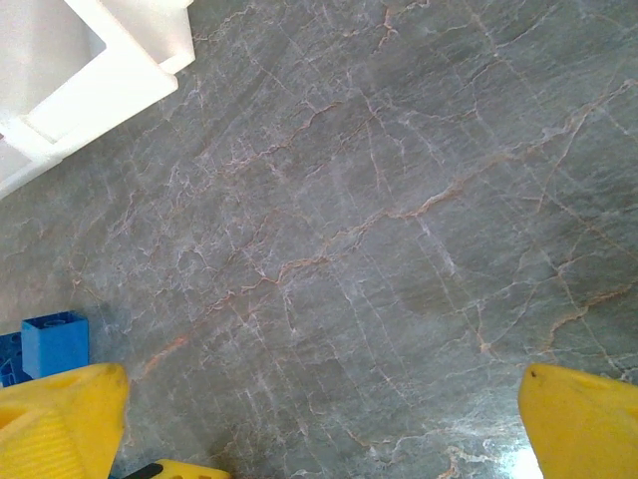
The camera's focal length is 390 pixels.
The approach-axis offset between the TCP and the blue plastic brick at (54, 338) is 5.6 inches.
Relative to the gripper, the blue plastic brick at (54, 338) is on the left.
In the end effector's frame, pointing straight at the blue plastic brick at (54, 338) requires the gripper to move down.
